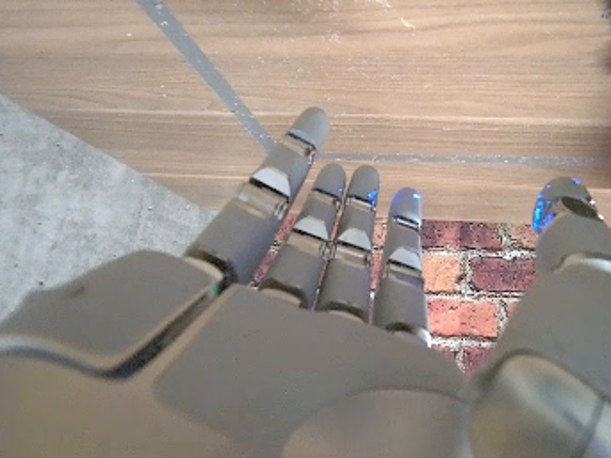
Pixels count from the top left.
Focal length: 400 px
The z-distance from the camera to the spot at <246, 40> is 10.8 inches.
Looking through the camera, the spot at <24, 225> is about 17.5 inches away.
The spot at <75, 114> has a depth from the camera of 17.1 inches.
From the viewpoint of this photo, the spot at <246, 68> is 12.1 inches away.
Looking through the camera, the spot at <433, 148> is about 15.2 inches away.
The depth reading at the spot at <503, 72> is 10.1 inches.
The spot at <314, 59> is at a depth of 11.1 inches.
